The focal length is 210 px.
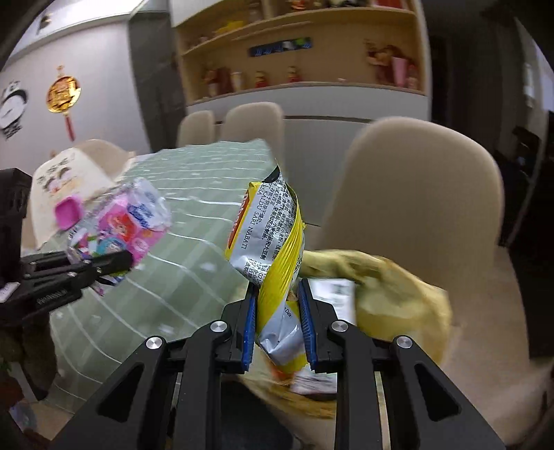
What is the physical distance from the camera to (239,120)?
990mm

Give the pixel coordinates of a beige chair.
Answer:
[415,194]

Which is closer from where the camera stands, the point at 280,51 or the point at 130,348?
the point at 130,348

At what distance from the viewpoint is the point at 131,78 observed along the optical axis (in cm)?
141.1

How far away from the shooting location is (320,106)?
3.299ft

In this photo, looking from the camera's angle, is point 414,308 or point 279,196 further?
point 414,308

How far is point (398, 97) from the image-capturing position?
30.31 inches

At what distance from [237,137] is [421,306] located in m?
1.068

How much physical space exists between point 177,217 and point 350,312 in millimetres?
301

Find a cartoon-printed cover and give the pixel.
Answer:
[62,173]

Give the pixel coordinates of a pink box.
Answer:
(68,215)

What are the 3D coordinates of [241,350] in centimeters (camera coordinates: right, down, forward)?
(-1.3, 4.3, 6.9)

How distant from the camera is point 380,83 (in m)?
0.945

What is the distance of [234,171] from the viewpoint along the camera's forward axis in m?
0.469

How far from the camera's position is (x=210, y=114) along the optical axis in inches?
45.39

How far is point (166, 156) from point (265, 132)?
1.533ft

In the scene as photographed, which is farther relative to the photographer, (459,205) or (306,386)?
(459,205)

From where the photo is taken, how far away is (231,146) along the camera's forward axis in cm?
66.0

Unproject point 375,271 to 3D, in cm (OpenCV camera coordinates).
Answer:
(13.5, 5.4, 27.0)

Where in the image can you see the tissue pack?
[121, 232]

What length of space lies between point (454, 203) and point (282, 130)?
2.581ft
